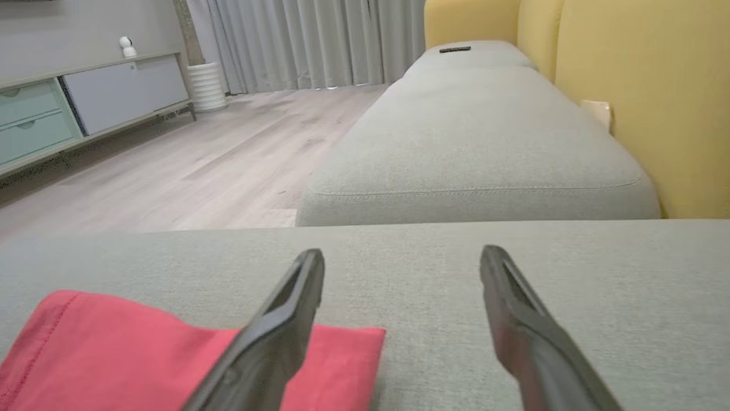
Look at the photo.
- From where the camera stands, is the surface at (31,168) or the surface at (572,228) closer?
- The surface at (572,228).
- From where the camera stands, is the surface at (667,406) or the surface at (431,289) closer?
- The surface at (667,406).
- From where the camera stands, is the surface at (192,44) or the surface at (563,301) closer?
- The surface at (563,301).
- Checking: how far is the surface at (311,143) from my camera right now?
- 213.3 cm.
